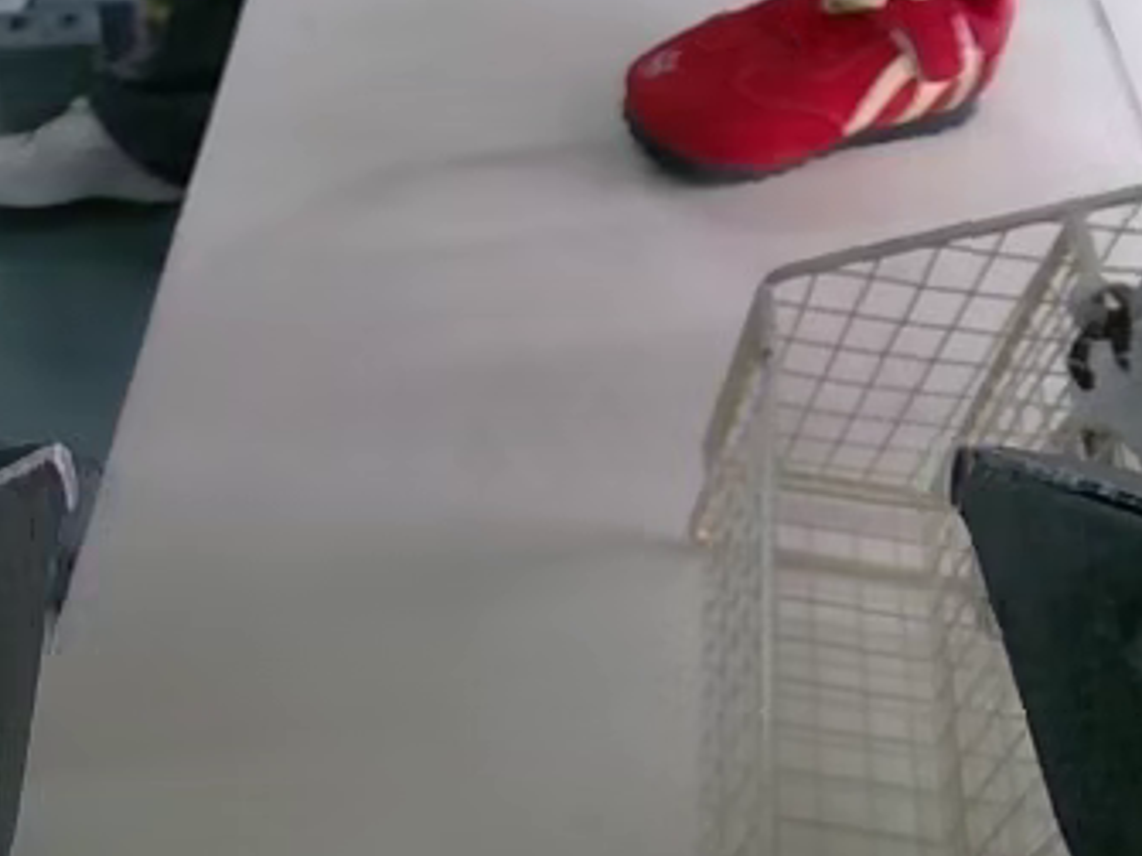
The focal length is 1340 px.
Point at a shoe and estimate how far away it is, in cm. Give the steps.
Pixel: (884, 46)
Opposite edges: (625, 114), (1013, 9)
Size in the image = sqrt((1013 - 625)^2 + (114 - 9)^2) = 402 px
Actual size: about 15.3 cm
Depth = focal length * actual size / size in the image = 1340 * 15.3 / 402 = 51.0 cm
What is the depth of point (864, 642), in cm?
39.1
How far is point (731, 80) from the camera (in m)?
0.49
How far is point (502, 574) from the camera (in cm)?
40.0
